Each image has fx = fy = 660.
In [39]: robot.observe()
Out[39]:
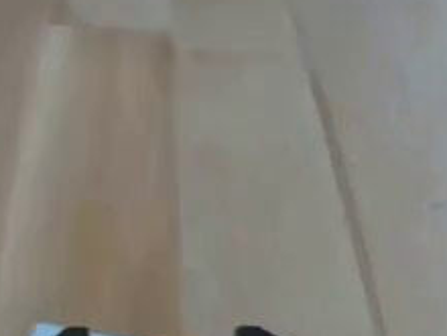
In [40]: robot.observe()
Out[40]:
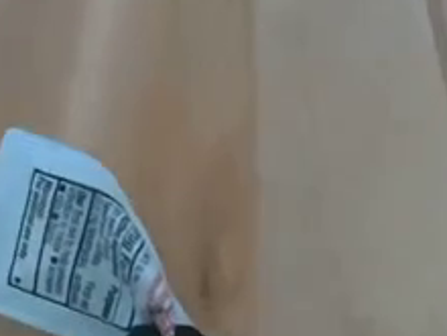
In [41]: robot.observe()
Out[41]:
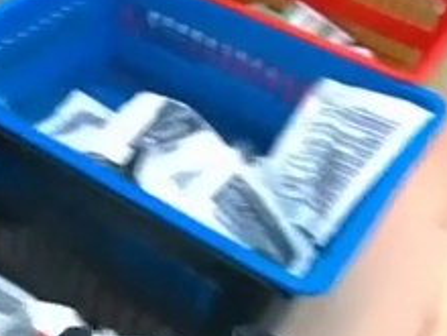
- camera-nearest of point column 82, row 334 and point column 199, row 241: Point column 82, row 334
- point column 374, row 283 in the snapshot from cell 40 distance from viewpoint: 12.9 cm
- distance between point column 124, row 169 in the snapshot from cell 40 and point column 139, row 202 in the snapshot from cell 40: 0.9 cm
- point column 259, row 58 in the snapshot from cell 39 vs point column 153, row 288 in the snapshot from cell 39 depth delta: 7.9 cm
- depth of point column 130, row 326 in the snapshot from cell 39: 14.3 cm
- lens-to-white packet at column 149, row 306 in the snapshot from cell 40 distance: 11.6 cm
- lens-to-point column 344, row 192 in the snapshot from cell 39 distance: 18.7 cm
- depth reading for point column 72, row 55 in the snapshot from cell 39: 21.8 cm
